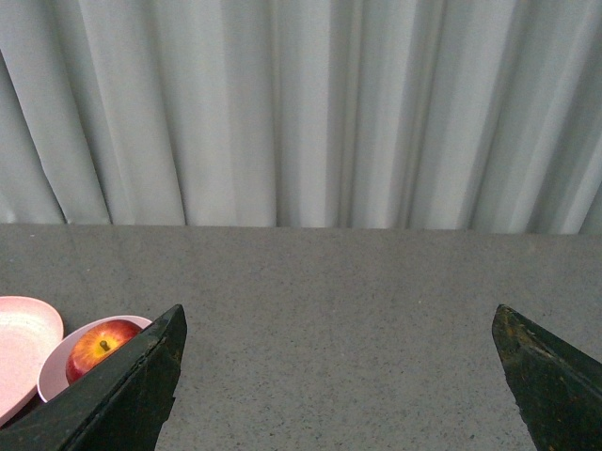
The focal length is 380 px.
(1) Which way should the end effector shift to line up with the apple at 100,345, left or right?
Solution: Left
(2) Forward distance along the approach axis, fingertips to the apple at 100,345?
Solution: 18.0 centimeters
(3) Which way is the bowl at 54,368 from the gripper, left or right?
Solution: Left
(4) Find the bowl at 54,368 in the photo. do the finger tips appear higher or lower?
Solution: Higher
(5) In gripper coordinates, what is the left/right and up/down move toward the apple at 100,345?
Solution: 20.4 centimeters to the left, 20.8 centimeters down
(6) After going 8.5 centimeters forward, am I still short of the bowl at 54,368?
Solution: Yes
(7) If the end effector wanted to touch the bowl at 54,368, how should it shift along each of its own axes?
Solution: 27.2 centimeters to the left, 25.6 centimeters down, 19.1 centimeters forward
